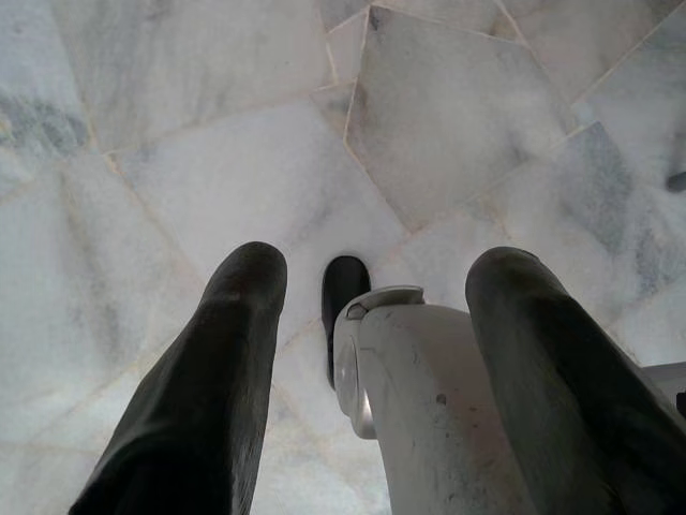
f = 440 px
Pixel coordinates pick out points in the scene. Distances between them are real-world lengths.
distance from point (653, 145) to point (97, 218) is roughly eighty-four centimetres
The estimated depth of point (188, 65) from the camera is sixty-four centimetres.
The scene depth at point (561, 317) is seven centimetres.
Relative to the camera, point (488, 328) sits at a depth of nine centimetres.
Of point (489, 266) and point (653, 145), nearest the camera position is point (489, 266).
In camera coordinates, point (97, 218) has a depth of sixty-four centimetres.
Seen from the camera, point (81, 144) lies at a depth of sixty-four centimetres.
